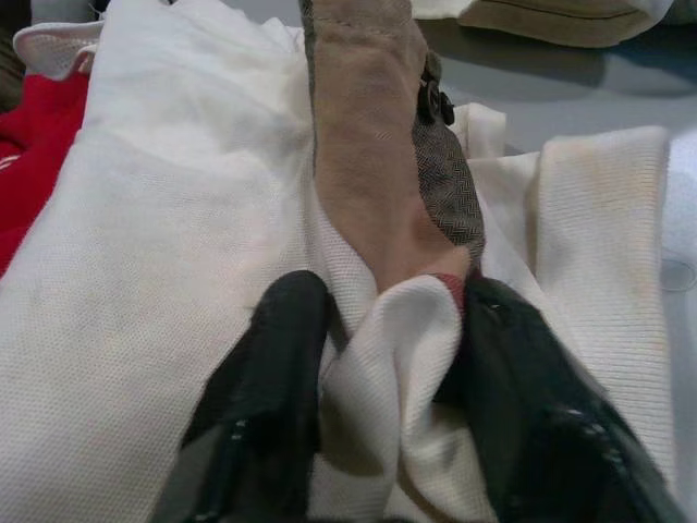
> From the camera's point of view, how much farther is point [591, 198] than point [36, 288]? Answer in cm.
around 2.8 cm
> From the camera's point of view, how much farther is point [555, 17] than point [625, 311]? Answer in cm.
around 8.2 cm
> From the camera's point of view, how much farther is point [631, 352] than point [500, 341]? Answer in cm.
around 2.3 cm
